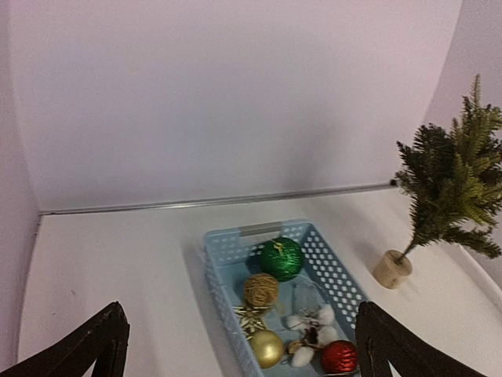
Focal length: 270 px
**Question:** Should the gripper head left in the camera's view if it wants to get sideways closer to the green glitter ball at pixel <281, 258>?
**Answer:** no

**Question:** Reading the objects left to right like words in a sentence, does the green glitter ball at pixel <281, 258> come before or after the tree?
**Answer:** before

**Question:** Shifting my gaze from the tree to the twine ball at pixel <262, 286> in this shot, do my eyes move left or right?
**Answer:** left

**Question:** Which half of the picture would contain the red ball at pixel <339, 357>, left or right, after a flip that keeps the left and right edges where they are?
**Answer:** right

